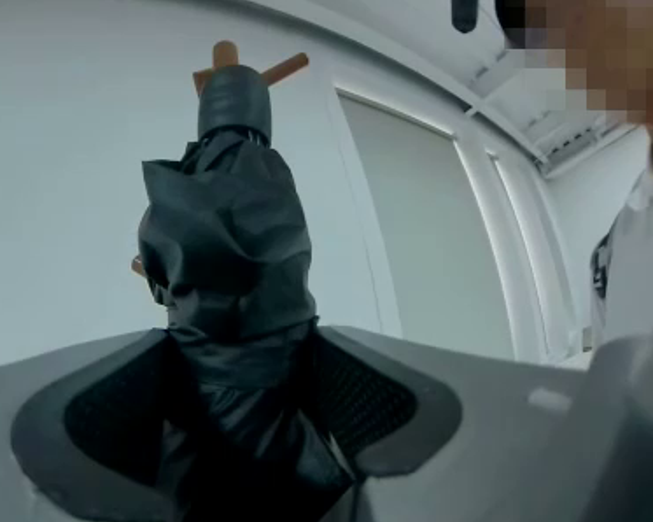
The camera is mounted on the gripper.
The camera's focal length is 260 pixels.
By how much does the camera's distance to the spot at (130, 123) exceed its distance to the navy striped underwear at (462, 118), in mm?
no navy striped underwear in this image
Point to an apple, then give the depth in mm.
not in the image
Point to the umbrella, then give the depth in mm.
(230, 268), 92 millimeters
